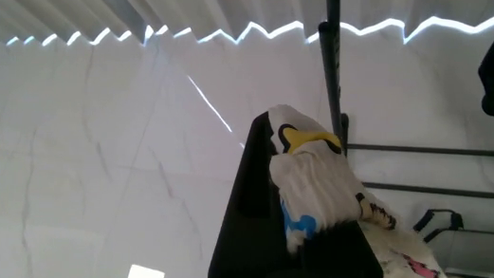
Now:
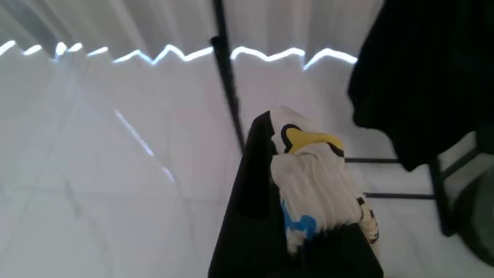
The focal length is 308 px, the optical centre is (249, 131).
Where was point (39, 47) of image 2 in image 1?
[129, 33]
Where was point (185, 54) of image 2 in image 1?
[268, 31]
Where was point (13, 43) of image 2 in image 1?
[108, 30]
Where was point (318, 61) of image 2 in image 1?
[422, 31]
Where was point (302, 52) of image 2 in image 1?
[402, 23]
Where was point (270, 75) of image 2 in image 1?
[365, 51]
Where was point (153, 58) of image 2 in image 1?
[236, 37]
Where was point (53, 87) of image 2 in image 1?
[144, 71]
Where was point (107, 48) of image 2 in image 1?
[191, 29]
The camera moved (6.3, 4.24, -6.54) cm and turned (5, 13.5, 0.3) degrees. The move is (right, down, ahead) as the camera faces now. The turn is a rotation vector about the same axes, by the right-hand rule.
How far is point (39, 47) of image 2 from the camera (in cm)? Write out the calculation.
In image 1: (129, 33)
Lens distortion: small
Corrected for the turn = (129, 33) rotated by (-5, -13.5, -0.3) degrees = (39, 52)
Disparity in y = 52 - 47 = 5 px, too small to triangulate
Depth ≈ 157.9 cm
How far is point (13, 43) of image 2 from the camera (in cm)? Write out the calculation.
In image 1: (108, 30)
Lens distortion: small
Corrected for the turn = (108, 30) rotated by (-5, -13.5, -0.3) degrees = (13, 47)
Disparity in y = 47 - 43 = 4 px, too small to triangulate
Depth ≈ 158.6 cm
